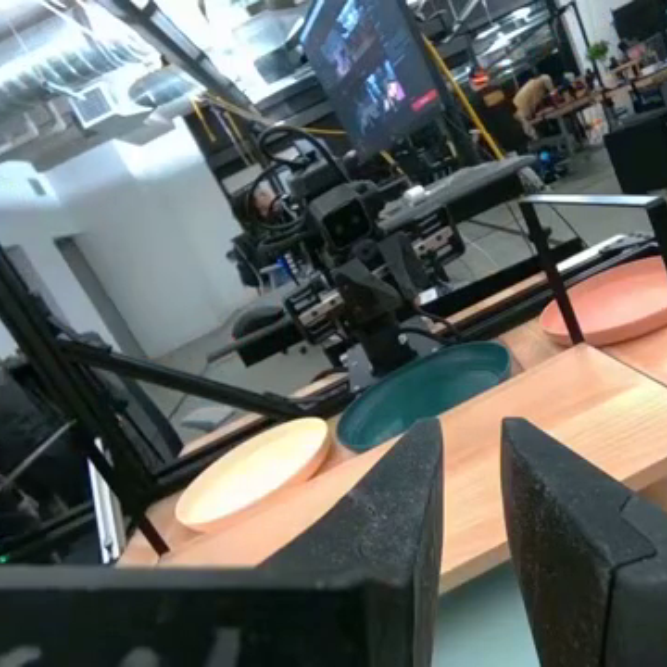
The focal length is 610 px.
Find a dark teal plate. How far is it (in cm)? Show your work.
Position in the image: (458, 371)
Endpoints: (337, 432), (504, 348)
Span in the image = √((504 − 337)² + (432 − 348)²) = 187 px
Actual span ≈ 19.2 cm
Distance from the camera = focal length × actual span ÷ span in the image = 610 × 19.2 ÷ 187 = 62.6 cm
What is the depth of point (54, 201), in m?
4.49
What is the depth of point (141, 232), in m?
4.70
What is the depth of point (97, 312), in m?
4.66
